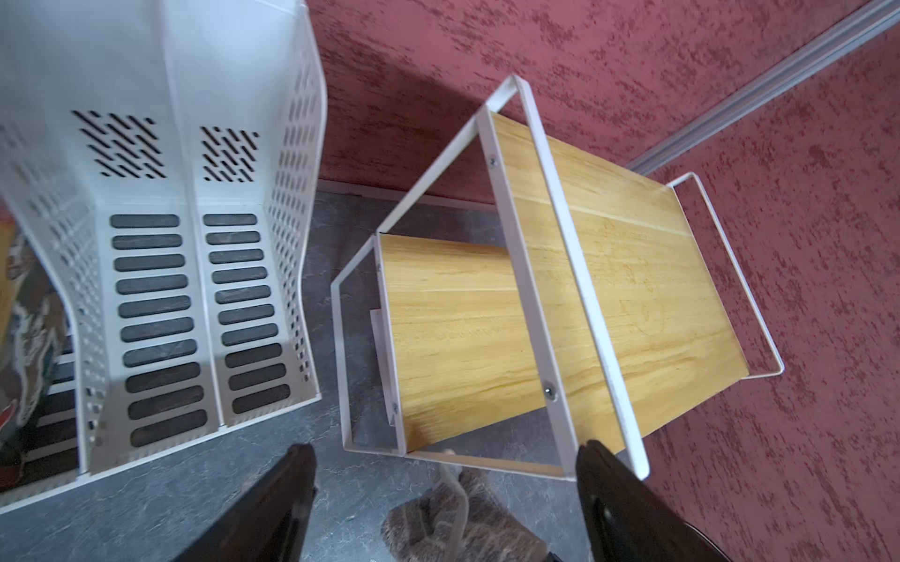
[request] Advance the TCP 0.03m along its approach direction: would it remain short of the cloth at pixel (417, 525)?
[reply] yes
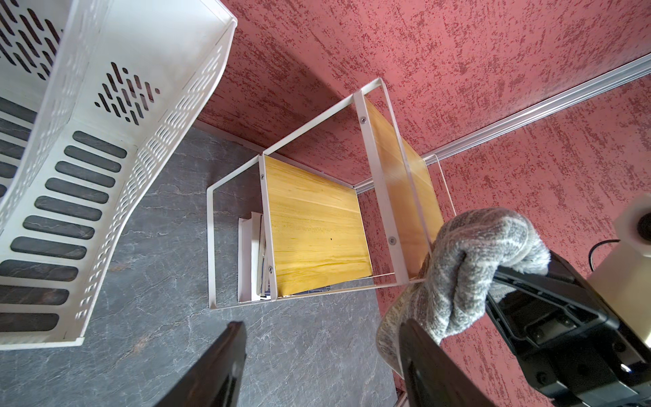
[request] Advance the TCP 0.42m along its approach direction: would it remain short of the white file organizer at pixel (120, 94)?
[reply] no
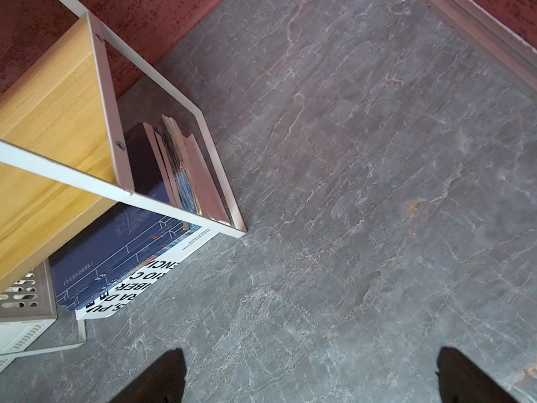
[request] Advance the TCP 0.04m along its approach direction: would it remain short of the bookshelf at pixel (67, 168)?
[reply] yes
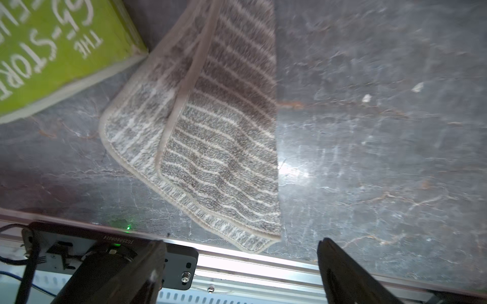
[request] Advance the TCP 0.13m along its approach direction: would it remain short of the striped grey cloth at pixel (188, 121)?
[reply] no
